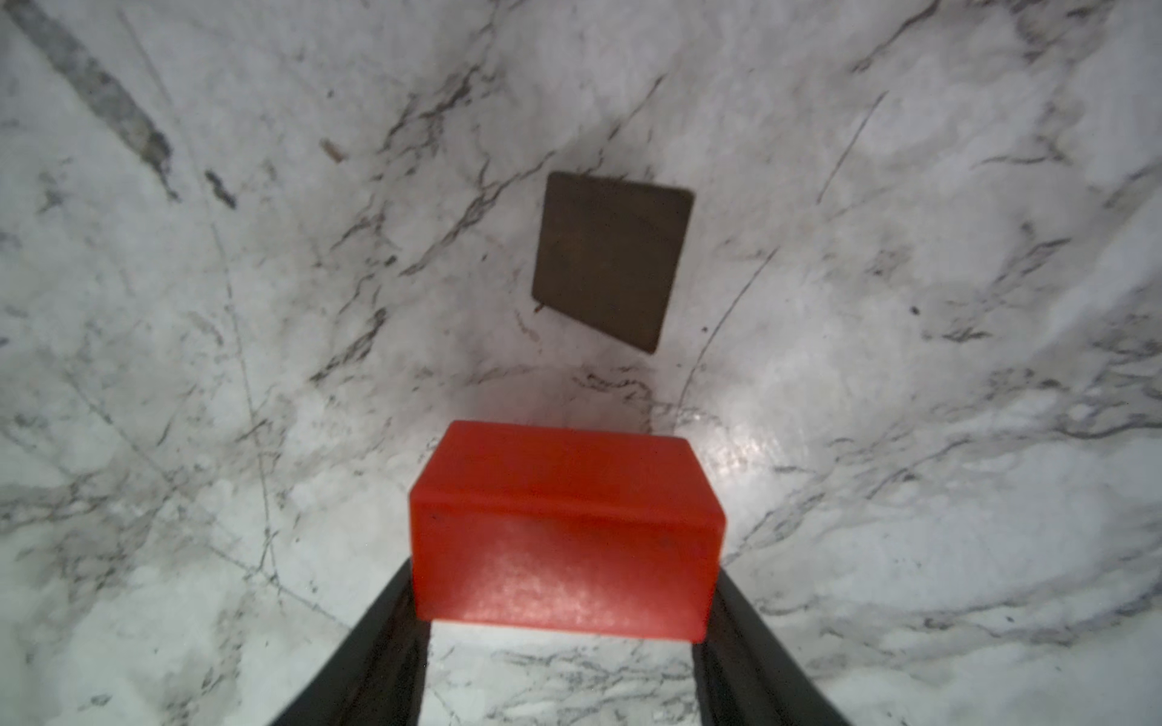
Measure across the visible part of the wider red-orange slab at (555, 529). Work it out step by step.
True span ≈ 5.8 cm
Edges: (411, 518), (721, 542)
Span in pixels = √((721 − 411)² + (542 − 518)²) = 311 px
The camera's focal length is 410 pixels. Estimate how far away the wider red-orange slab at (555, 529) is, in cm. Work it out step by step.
Depth = focal length × true span / span in pixels = 410 × 5.8 / 311 = 7.6 cm
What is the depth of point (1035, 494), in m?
0.118
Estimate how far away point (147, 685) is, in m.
0.154
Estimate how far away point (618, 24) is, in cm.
8.7
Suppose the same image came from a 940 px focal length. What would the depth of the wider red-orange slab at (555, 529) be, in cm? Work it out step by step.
Depth = focal length × true span / span in pixels = 940 × 5.8 / 311 = 17.5 cm
